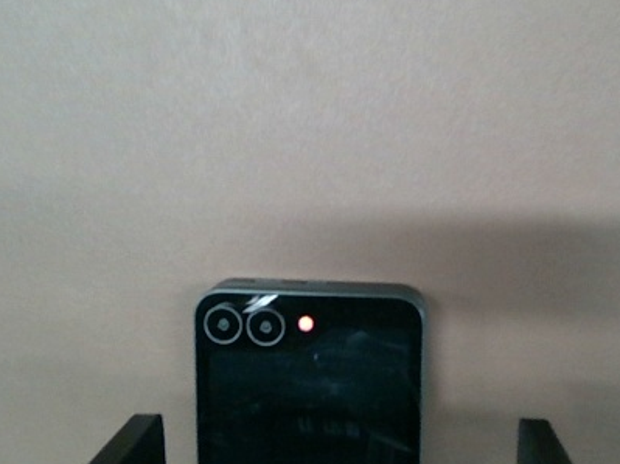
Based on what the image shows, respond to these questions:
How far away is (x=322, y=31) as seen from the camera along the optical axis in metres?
0.186

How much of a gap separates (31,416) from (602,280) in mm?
201

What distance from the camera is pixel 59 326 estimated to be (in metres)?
0.218

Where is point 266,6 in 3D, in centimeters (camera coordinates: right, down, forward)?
(-1.3, -7.0, 18.8)

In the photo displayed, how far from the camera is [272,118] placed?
0.193m

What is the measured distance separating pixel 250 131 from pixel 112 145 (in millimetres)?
46

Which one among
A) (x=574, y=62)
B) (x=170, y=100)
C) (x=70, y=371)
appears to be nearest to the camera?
(x=574, y=62)

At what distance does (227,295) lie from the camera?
0.190m

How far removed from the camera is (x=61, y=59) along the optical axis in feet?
0.667

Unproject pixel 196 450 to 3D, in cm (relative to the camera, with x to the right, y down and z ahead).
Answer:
(-3.6, 7.1, 20.2)

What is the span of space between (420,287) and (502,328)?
0.030 m

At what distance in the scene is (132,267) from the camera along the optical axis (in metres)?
0.210

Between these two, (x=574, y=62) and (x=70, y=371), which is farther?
(x=70, y=371)

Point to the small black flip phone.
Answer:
(310, 412)

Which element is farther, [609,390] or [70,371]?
[70,371]

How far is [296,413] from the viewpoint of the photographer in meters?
0.192

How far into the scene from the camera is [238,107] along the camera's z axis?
0.194m

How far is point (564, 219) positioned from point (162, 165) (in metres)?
0.130
